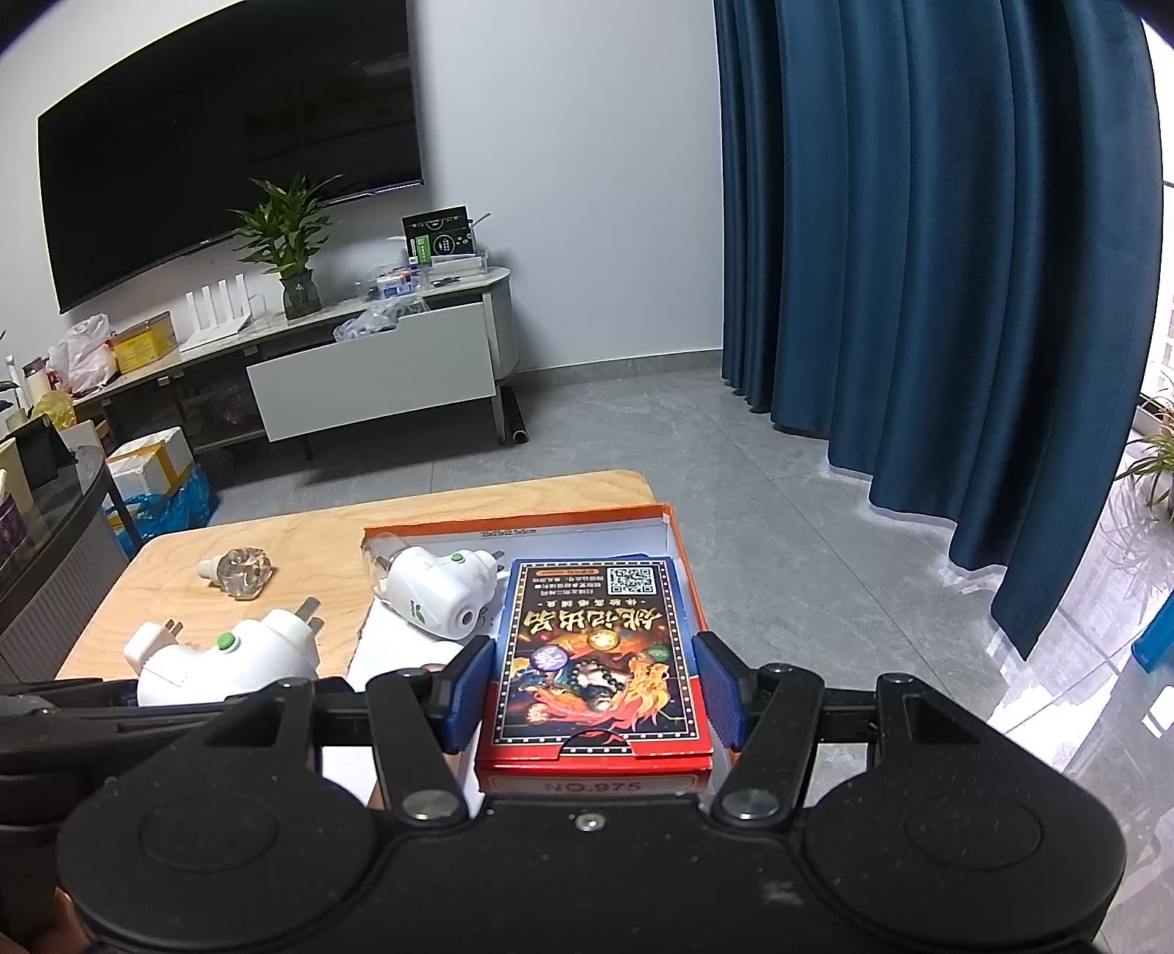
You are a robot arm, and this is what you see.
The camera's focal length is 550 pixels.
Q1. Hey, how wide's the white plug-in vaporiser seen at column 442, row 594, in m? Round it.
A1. About 0.05m.

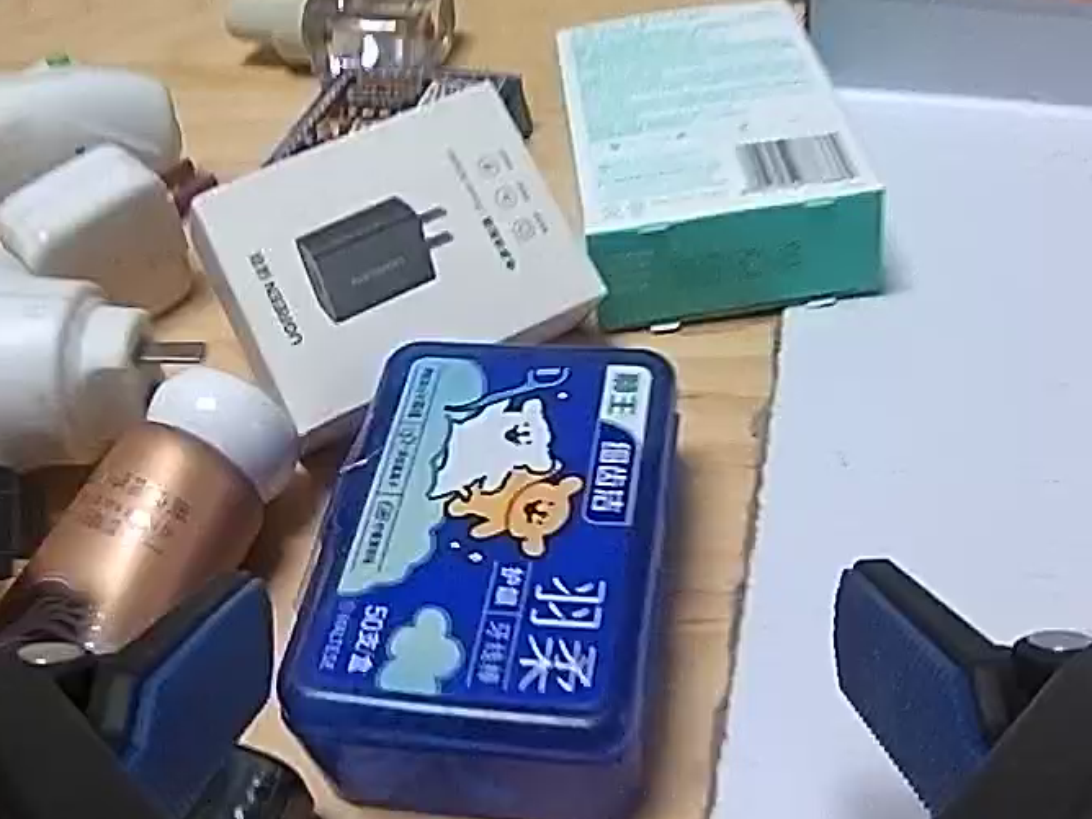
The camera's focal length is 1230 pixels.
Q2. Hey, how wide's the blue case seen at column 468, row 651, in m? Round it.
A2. About 0.05m.

